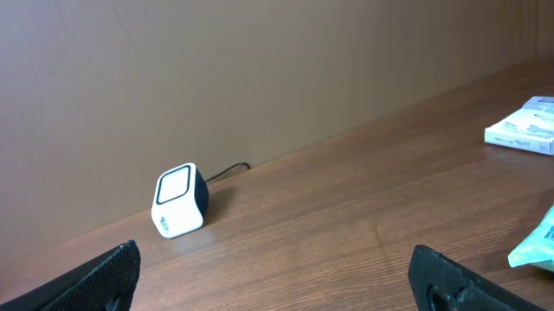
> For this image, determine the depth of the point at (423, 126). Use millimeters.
505 millimeters
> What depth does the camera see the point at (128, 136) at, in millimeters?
609 millimeters
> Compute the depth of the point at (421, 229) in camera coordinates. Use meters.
0.315 meters
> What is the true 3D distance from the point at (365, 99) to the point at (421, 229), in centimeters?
34.3 centimeters
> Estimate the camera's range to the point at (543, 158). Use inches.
13.1 inches
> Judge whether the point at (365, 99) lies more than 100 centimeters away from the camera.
No
